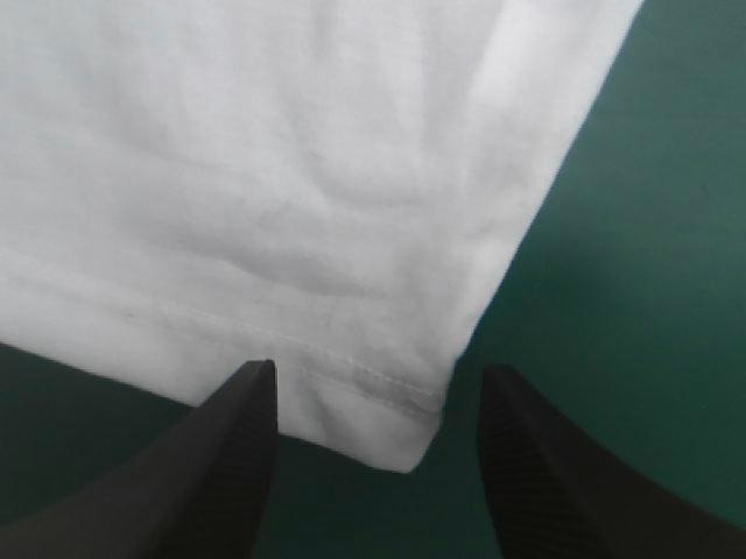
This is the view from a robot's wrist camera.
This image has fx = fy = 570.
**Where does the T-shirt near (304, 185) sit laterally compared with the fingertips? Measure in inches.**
0.6 to the left

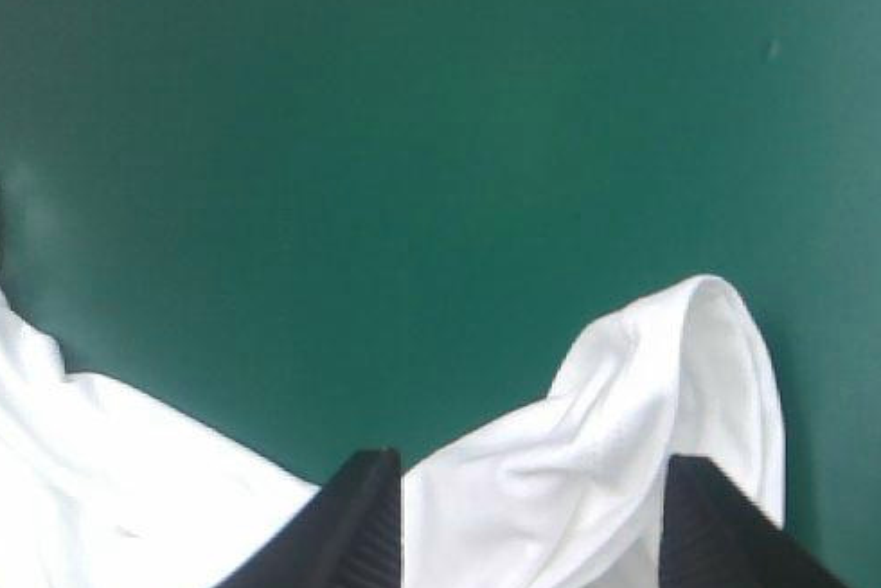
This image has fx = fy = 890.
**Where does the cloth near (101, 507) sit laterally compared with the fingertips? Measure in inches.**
7.5 to the left

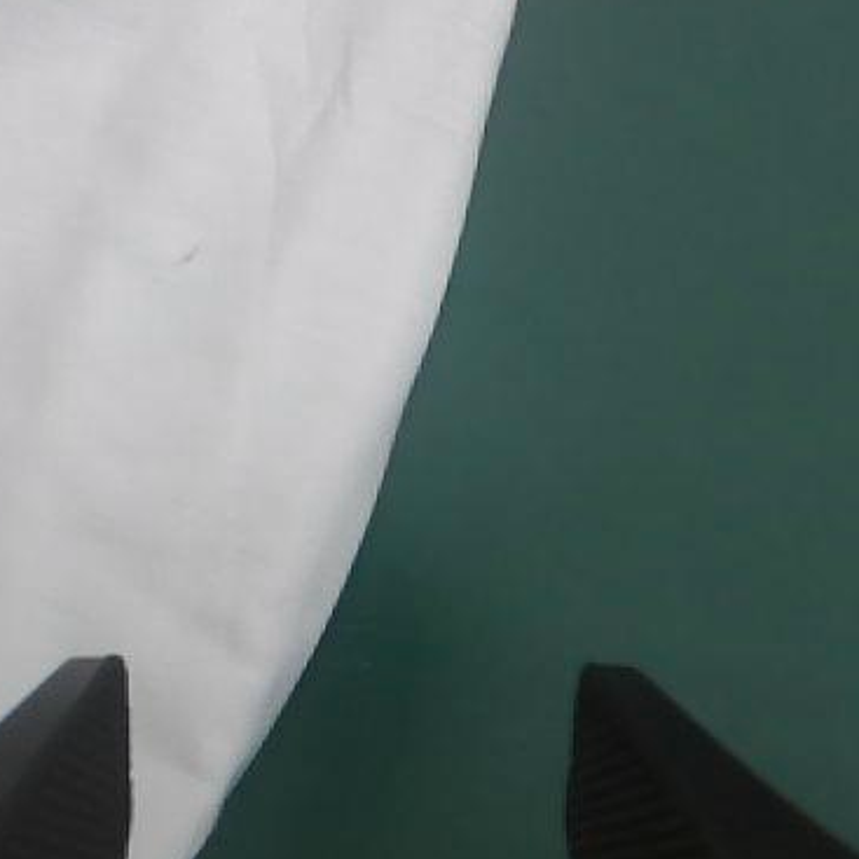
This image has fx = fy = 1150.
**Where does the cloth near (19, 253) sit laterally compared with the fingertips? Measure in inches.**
3.0 to the left

